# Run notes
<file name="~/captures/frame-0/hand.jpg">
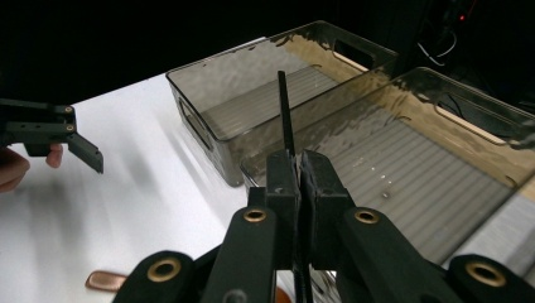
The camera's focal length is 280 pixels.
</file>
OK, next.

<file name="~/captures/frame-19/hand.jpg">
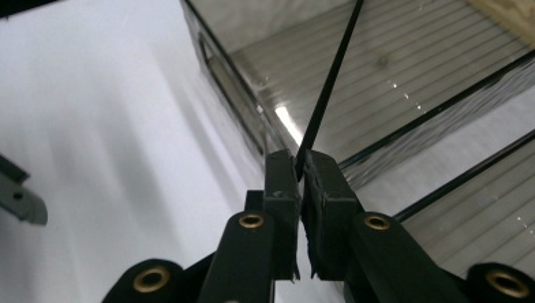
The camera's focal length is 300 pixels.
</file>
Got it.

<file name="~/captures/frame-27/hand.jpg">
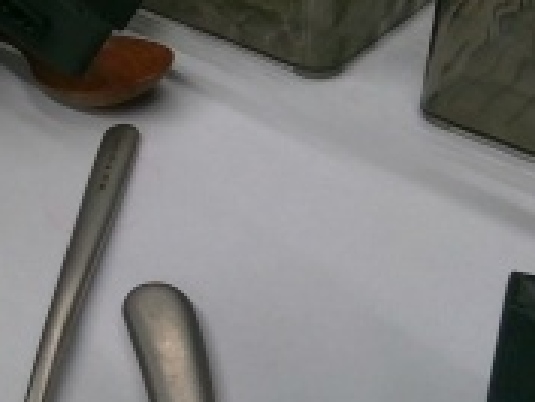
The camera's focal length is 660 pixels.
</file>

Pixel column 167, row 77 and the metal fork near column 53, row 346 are 5.1 in apart.
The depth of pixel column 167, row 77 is 10.2 in.
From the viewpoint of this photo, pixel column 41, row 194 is 8.2 in away.
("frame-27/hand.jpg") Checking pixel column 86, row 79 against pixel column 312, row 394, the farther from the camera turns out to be pixel column 86, row 79.
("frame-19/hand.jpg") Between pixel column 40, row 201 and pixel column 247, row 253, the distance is 4.3 in.
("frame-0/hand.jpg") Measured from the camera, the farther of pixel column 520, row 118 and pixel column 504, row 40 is pixel column 504, row 40.
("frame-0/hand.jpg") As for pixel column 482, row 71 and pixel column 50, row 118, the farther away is pixel column 482, row 71.
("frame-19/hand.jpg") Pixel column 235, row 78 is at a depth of 5.6 in.
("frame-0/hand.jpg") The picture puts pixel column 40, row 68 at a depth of 19.6 in.
